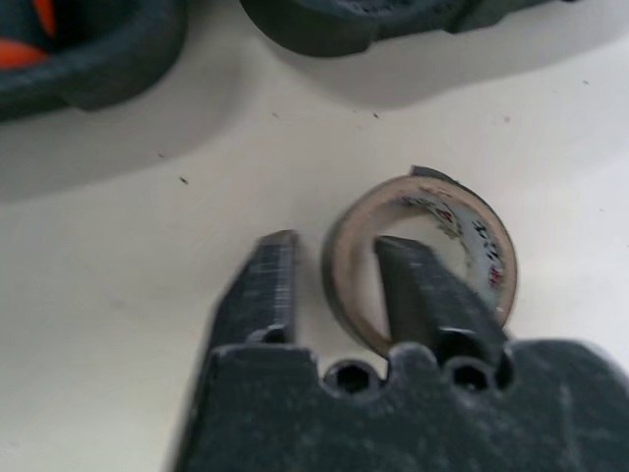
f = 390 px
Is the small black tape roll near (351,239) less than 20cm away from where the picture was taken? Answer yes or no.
Yes.

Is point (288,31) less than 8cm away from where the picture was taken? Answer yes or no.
No.

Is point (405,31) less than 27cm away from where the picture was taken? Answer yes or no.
Yes.

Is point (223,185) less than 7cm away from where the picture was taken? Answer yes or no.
No.

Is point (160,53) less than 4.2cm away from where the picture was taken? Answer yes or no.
No.

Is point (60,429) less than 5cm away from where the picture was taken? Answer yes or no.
No.

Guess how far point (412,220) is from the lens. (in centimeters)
11.9

